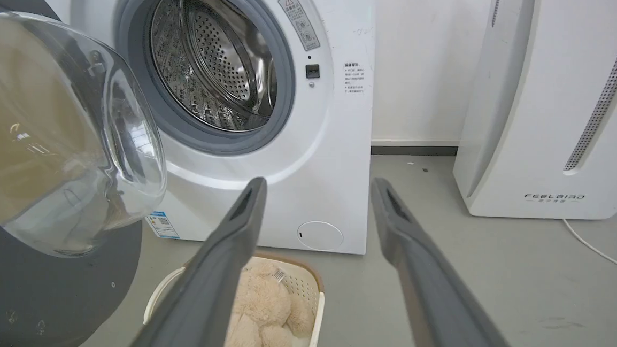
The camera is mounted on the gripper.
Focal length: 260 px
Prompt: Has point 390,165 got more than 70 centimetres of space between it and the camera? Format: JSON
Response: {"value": true}

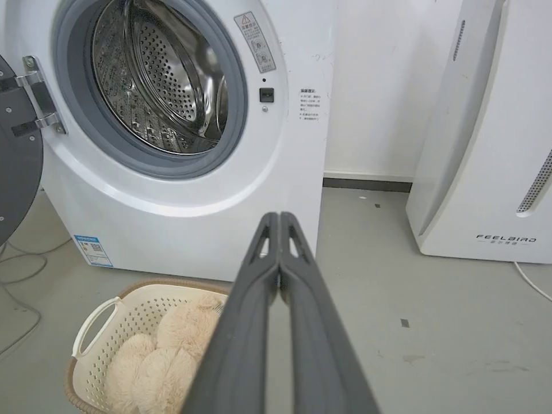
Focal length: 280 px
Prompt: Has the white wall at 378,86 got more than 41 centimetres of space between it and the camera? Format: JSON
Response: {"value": true}

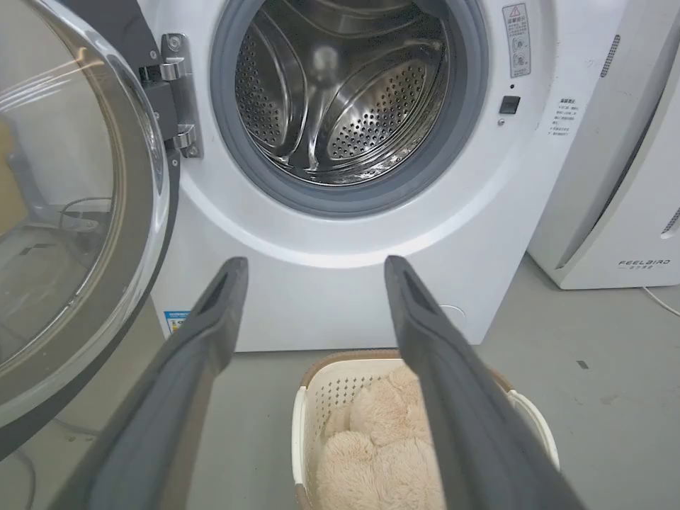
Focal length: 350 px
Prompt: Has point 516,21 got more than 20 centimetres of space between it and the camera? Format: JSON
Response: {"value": true}

